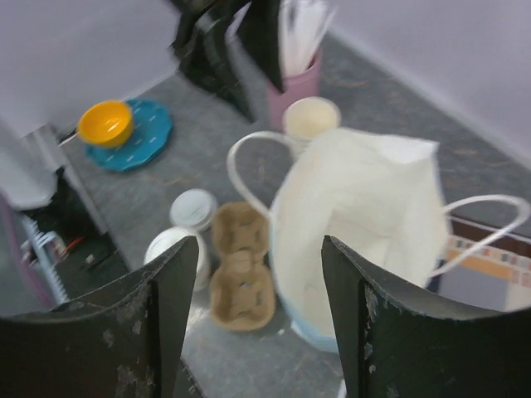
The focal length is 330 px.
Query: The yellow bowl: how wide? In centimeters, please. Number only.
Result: 11.6
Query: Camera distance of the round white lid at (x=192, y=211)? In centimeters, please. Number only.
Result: 61.3
